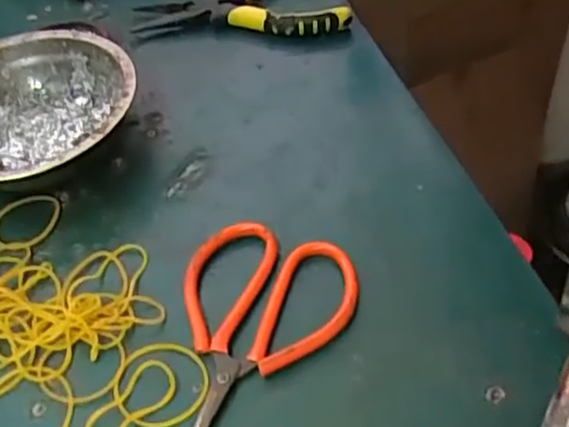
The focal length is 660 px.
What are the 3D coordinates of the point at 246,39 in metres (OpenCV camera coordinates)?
(-0.027, -0.121, 0.457)

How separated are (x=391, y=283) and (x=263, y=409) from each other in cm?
8.7

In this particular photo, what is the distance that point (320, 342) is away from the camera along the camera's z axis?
0.982 ft

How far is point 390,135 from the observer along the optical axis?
385 millimetres

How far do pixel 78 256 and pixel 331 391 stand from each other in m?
0.153

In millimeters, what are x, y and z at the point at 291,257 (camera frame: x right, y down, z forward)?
(3, 22, 329)

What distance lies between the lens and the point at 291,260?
0.329 m

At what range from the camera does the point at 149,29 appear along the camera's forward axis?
464 mm

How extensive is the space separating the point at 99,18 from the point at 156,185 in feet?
0.563

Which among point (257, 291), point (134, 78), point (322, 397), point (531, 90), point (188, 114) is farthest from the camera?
point (531, 90)

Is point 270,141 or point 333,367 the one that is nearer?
point 333,367

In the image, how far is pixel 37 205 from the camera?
1.218 ft

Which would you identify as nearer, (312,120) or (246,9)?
(312,120)

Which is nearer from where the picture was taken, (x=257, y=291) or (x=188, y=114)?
(x=257, y=291)

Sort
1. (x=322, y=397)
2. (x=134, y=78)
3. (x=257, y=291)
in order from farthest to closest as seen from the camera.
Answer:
(x=134, y=78), (x=257, y=291), (x=322, y=397)

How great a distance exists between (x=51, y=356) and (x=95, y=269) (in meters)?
0.052

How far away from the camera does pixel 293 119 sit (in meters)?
0.397

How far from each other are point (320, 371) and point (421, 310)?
58 millimetres

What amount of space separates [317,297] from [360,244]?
1.54 inches

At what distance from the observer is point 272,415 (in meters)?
0.282

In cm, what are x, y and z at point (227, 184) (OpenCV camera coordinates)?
(-3.2, -1.6, 37.0)

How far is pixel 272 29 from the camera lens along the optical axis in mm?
448

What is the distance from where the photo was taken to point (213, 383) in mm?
289
